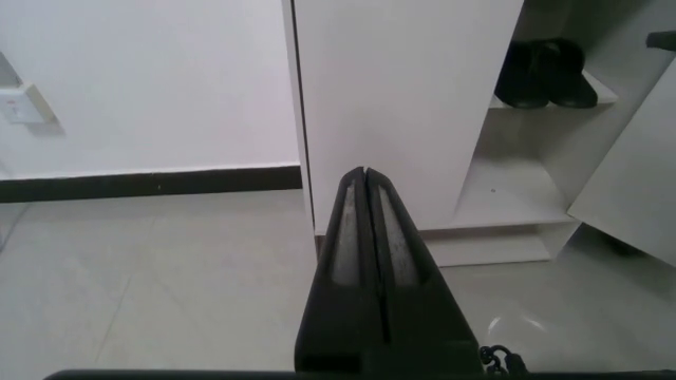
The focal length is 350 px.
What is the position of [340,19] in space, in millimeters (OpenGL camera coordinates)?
(7, 205, -400)

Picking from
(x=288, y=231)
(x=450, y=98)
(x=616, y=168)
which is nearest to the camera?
(x=450, y=98)

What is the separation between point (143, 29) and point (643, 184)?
0.951m

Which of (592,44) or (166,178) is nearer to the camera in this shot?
(592,44)

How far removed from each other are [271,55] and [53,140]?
0.573 metres

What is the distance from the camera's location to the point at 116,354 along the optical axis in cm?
66.2

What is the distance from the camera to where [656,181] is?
0.551 meters

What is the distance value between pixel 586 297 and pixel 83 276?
1124mm

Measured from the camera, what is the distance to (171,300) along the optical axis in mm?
738

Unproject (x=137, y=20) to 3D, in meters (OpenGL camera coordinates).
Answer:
(-0.381, 0.336, -0.659)

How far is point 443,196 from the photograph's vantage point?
0.622 m

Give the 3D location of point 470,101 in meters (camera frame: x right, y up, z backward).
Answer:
(0.194, 0.132, -0.488)

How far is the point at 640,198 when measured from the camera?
1.911 feet

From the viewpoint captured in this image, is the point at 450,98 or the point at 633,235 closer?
the point at 450,98

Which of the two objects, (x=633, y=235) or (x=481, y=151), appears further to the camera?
(x=481, y=151)

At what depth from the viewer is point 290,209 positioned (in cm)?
90.2

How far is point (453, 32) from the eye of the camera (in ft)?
1.379

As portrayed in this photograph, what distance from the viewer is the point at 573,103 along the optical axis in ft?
1.808

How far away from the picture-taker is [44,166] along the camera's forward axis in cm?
85.7

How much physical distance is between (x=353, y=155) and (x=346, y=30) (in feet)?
0.621

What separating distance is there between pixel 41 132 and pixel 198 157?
1.150 ft

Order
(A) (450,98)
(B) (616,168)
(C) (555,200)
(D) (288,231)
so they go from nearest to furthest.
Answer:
1. (A) (450,98)
2. (B) (616,168)
3. (C) (555,200)
4. (D) (288,231)

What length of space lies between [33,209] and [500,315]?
1.185 meters
